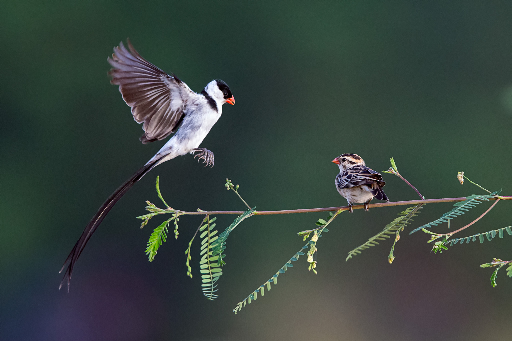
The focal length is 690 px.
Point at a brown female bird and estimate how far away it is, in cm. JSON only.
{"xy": [358, 181], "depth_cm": 94.6}
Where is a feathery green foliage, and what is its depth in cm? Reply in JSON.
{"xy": [292, 259], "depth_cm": 72.1}
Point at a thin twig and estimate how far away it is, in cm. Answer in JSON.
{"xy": [471, 223], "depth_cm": 69.3}
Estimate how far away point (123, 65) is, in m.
0.91
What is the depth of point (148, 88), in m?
0.95
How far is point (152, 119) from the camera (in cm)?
95.3
